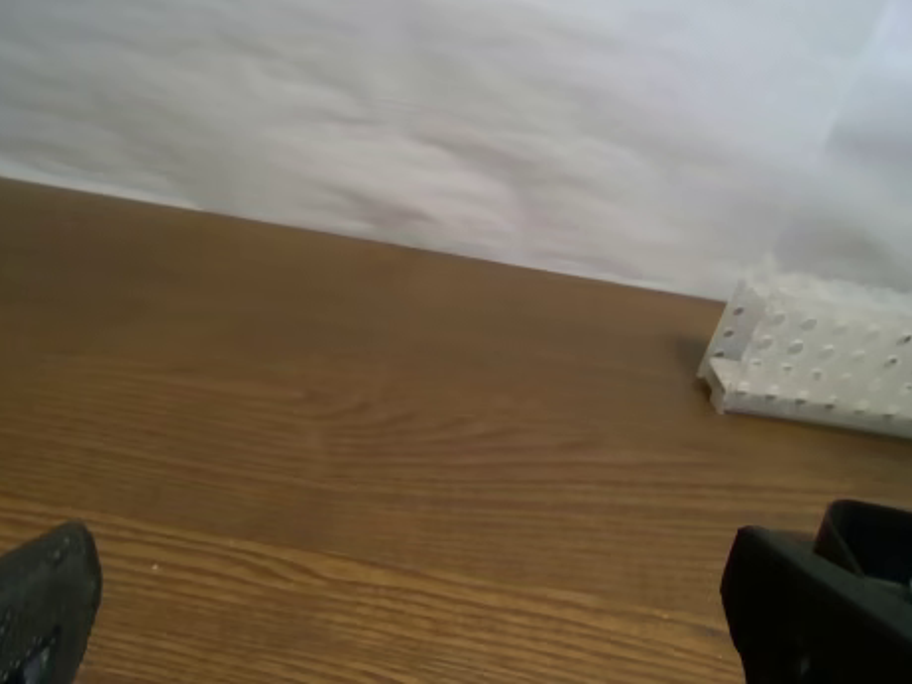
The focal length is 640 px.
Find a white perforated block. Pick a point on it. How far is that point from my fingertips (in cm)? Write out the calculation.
Where the fingertips would meet: at (408, 566), depth ≈ 9.6 cm
White perforated block: at (837, 353), depth ≈ 44.2 cm
Ahead = object depth − fingertip depth = 44.2 − 9.6 = 34.6 cm
Right of the fingertips ≈ 29.8 cm
Down from the fingertips ≈ -1.8 cm
Total distance = √(ahead² + right² + down²) = √(34.6² + 29.8² + (-1.8)²) = 45.7 cm
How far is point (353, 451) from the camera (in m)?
0.374
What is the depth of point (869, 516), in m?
0.329
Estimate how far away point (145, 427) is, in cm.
36.7
